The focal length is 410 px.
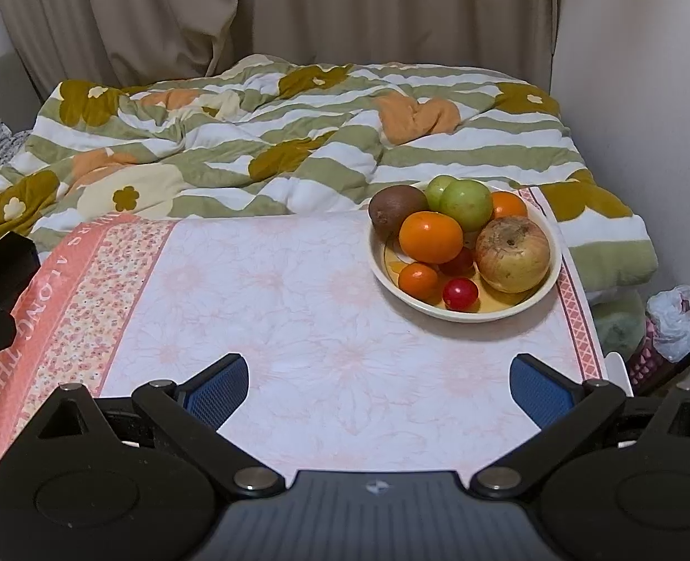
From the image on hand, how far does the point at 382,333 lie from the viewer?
0.375m

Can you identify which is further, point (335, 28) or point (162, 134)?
point (335, 28)

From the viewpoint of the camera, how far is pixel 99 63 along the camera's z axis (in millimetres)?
1274

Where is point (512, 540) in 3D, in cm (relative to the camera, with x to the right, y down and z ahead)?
(2.1, 3.4, 4.3)

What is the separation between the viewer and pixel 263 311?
404 mm

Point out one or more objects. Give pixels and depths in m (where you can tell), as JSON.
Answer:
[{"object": "cream bowl", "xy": [481, 311]}, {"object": "worktop", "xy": [315, 318], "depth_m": 0.393}]

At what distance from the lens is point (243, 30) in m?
1.282

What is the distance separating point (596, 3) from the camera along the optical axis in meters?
0.796

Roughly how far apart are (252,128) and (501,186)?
668 millimetres

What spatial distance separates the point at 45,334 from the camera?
0.403 m

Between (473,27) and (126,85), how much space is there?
135.0 centimetres

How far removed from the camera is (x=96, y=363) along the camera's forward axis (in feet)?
1.229

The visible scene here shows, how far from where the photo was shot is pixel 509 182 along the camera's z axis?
748mm

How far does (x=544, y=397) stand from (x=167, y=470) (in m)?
0.098

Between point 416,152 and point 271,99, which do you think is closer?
point 416,152

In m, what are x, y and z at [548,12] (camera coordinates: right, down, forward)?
(0.665, -0.892, 1.050)

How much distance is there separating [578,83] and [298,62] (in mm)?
1001

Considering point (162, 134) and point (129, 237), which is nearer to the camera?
point (129, 237)
